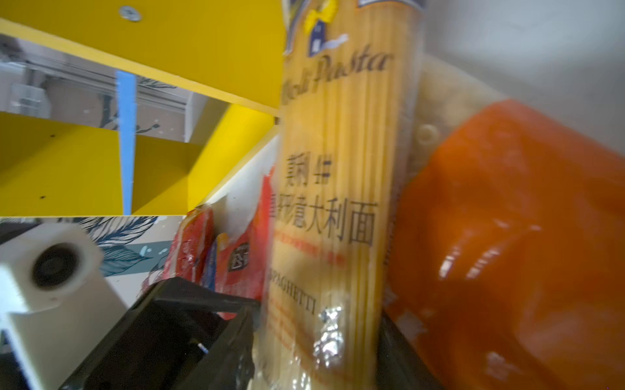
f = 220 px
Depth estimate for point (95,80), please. 66 centimeters
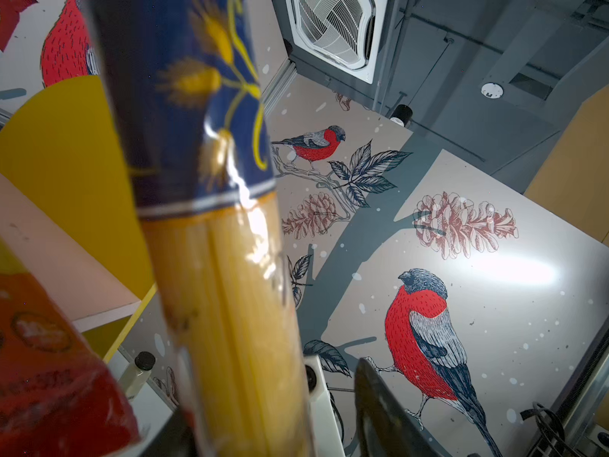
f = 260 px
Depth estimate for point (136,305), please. 20 centimeters
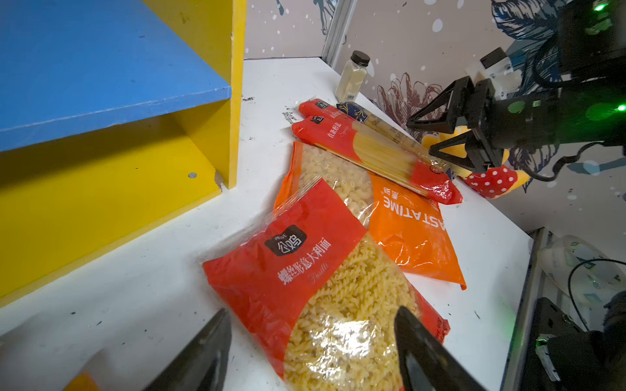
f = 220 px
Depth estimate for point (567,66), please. 22 centimeters
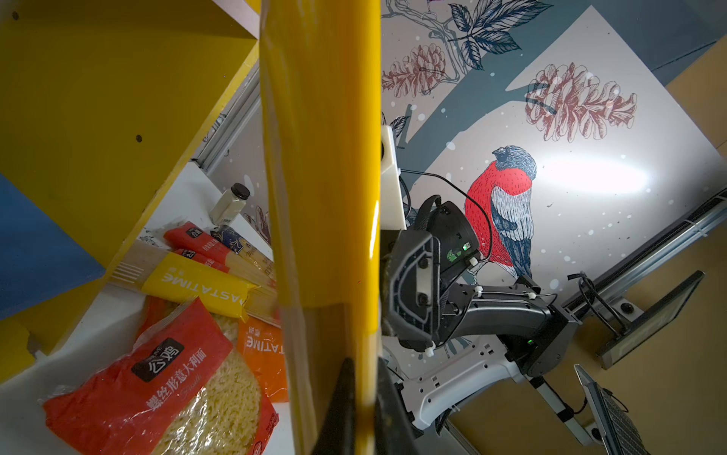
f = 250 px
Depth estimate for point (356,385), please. 7 centimeters
